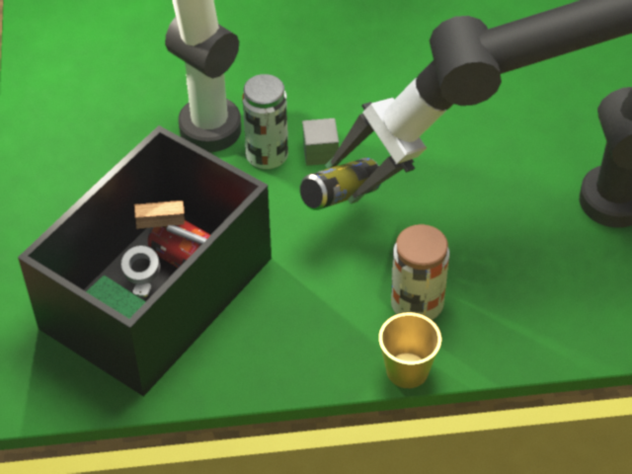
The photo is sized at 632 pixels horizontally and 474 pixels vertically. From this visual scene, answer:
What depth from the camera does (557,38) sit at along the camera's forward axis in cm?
178.9

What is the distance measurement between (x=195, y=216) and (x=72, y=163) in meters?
0.237

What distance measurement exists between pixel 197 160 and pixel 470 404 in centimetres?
101.7

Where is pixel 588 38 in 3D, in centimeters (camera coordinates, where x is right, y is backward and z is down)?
(35.5, -179.2, -26.0)

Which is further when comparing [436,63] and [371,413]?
[371,413]

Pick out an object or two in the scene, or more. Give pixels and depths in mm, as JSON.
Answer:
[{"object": "jar", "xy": [265, 121], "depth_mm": 2095}]

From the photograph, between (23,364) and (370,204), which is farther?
(370,204)

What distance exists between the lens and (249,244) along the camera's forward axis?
6.502 ft

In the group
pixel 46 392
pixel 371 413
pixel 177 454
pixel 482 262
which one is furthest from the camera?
pixel 371 413

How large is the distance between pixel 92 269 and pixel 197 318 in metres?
0.192

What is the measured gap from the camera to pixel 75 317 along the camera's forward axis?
1.881 metres

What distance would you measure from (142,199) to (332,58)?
18.71 inches

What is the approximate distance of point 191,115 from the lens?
2198 mm

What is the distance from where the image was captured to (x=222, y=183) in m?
1.995

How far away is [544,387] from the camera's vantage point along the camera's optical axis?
1.941 meters

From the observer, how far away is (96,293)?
1.986 m

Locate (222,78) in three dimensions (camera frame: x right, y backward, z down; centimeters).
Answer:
(-14.5, -213.3, -24.6)

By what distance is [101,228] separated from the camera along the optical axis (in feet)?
6.545
